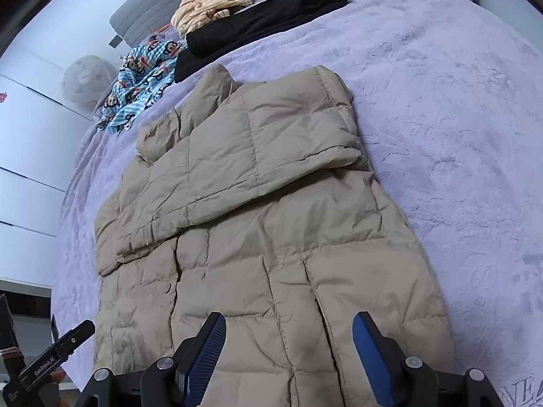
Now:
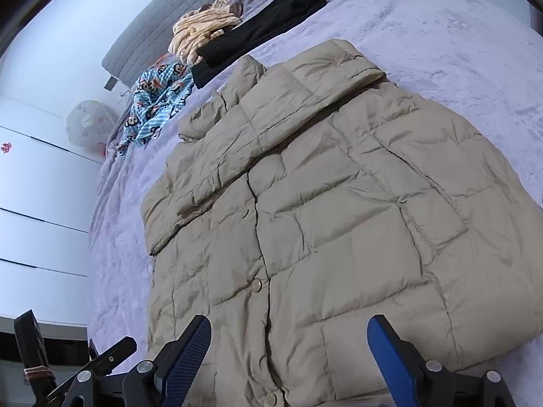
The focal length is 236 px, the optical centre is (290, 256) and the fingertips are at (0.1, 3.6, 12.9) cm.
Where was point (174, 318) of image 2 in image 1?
[112, 351]
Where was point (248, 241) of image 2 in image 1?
[163, 327]
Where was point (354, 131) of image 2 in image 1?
[284, 244]
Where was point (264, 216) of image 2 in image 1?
[179, 308]
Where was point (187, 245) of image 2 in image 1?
[124, 288]
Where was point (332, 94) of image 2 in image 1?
[273, 180]
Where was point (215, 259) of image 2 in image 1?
[138, 328]
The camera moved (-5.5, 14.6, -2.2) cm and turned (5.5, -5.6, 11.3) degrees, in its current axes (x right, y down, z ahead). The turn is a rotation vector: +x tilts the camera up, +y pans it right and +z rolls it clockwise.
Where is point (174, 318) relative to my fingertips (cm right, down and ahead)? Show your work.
Same point in image 1: (112, 351)
Lens distortion: too large to triangulate
Depth ~ 31.0 cm
Right of the camera ~ -17.1 cm
Down from the camera ~ 9.2 cm
From the fingertips = (right, down, depth) - fingertips = (-17.1, 9.2, 31.0) - (0.1, 3.6, 12.9) = (-17.2, 5.6, 18.1) cm
Is that point where the fingertips would close? no
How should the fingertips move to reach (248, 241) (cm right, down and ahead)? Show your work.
Same point in image 1: (163, 327)
Lens distortion: too large to triangulate
Depth ~ 25.5 cm
Right of the camera = (x - centre x) * depth / focal length = (248 - 290) * 25.5 / 236 = -4.5 cm
Down from the camera = (y - centre y) * depth / focal length = (241 - 256) * 25.5 / 236 = -1.6 cm
From the fingertips = (right, down, depth) - fingertips = (-4.5, -1.6, 25.5) - (0.1, 3.6, 12.9) = (-4.6, -5.2, 12.6) cm
Is that point where the fingertips would close? no
